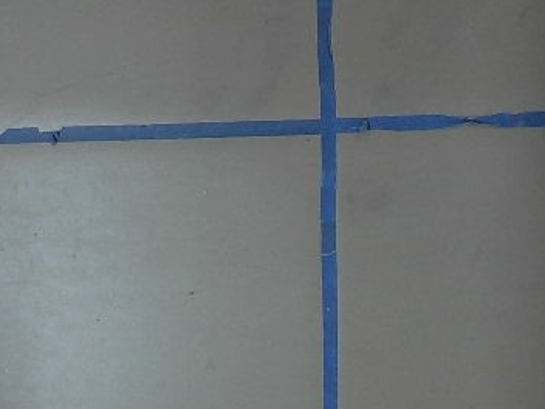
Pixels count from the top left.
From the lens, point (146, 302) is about 487 mm away.
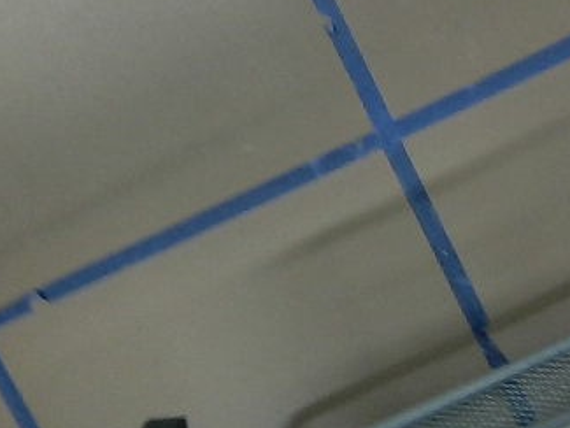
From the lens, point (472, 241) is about 396 mm away.
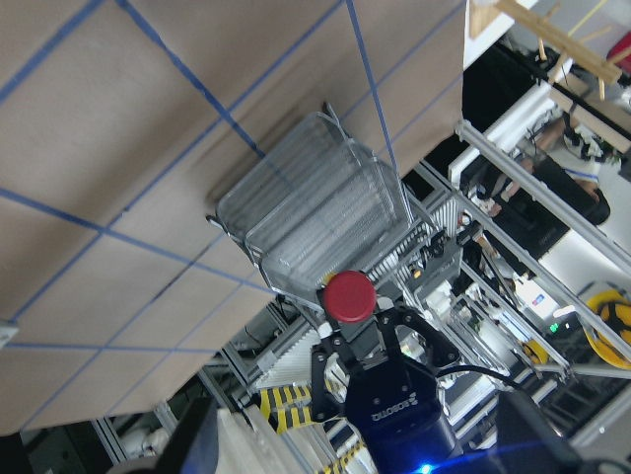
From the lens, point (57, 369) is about 848 mm away.
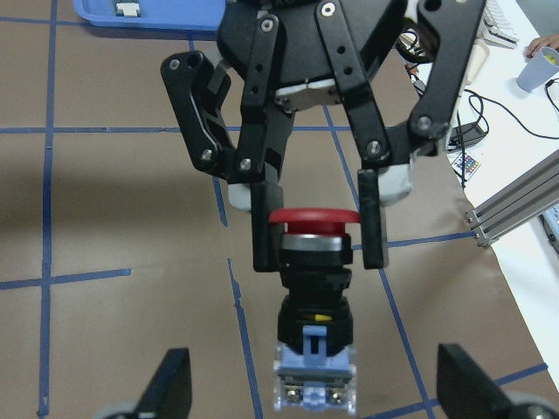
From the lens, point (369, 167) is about 163 mm away.
